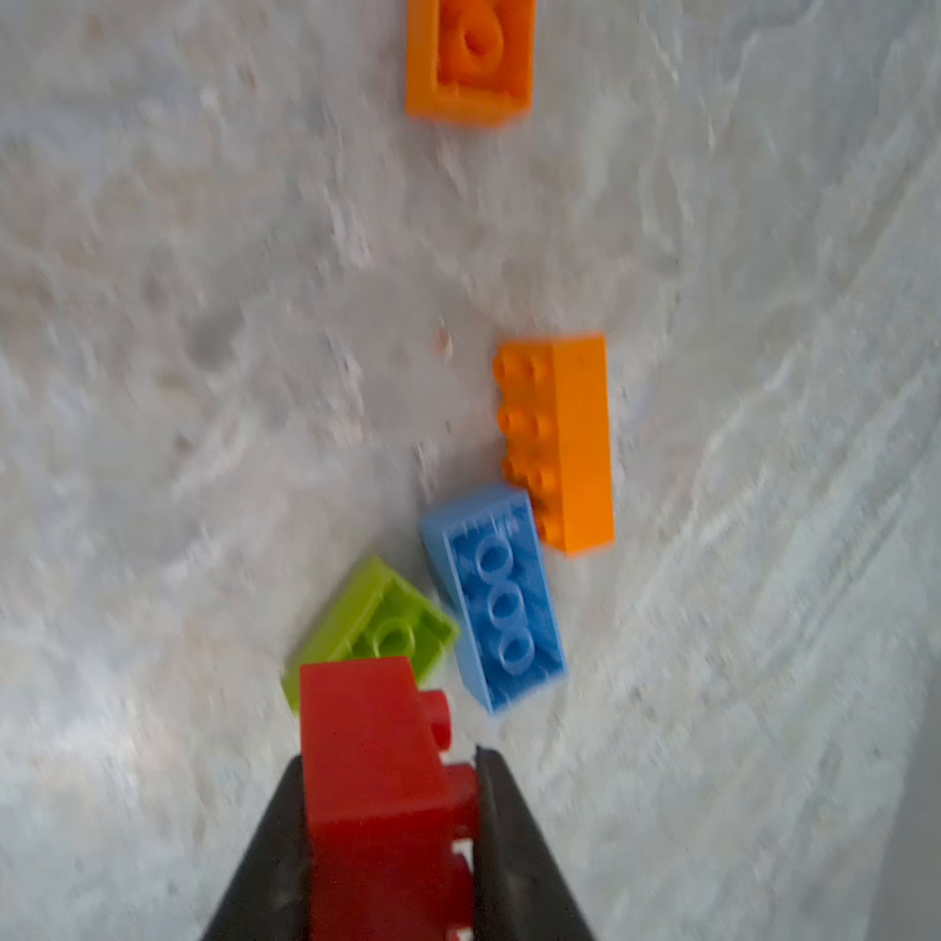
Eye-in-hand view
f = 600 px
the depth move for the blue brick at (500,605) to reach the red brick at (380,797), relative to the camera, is closer
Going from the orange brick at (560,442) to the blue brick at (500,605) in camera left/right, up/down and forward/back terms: 15 millimeters left, 51 millimeters down and 16 millimeters forward.
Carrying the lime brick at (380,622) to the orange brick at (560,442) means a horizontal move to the right in the frame.
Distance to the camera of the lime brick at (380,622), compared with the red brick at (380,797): farther.
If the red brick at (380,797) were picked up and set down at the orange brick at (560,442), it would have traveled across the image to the right.
